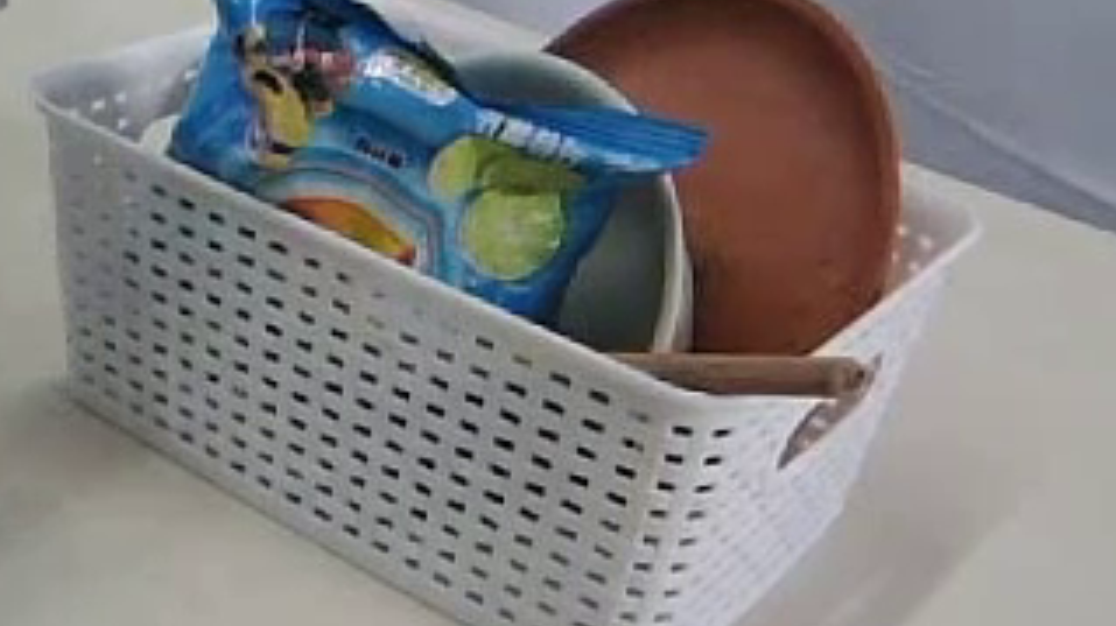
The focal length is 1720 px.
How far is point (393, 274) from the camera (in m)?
0.385
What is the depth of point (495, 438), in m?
0.389
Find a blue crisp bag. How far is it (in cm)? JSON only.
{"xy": [323, 113], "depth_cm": 40.0}
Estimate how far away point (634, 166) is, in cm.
37.8
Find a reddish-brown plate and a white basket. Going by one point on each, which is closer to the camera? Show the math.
Reddish-brown plate: at (788, 201), depth ≈ 43.5 cm
White basket: at (578, 508), depth ≈ 38.2 cm
Depths: 38.2 < 43.5
Closer to the camera: white basket
